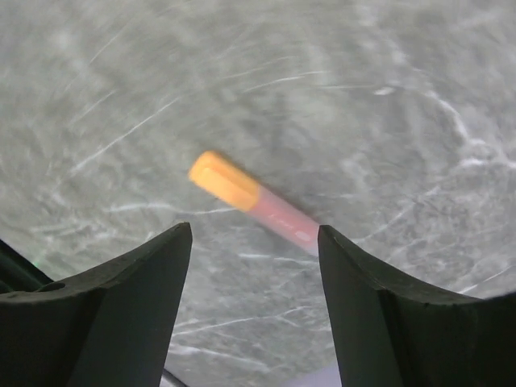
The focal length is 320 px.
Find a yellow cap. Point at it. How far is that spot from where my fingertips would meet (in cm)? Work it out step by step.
Where the fingertips would meet: pixel (252, 231), depth ~ 14.9 cm
Yellow cap: pixel (212, 172), depth ~ 19.8 cm
Forward = object depth - fingertip depth = 19.8 - 14.9 = 4.9 cm
Right of the fingertips ~ -2.7 cm
Down from the fingertips ~ -3.0 cm
Total distance = sqrt(forward**2 + right**2 + down**2) = sqrt(4.9**2 + (-2.7)**2 + (-3.0)**2) = 6.3 cm
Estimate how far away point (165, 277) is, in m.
0.111
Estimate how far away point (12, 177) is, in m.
0.202
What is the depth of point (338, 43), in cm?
17.8
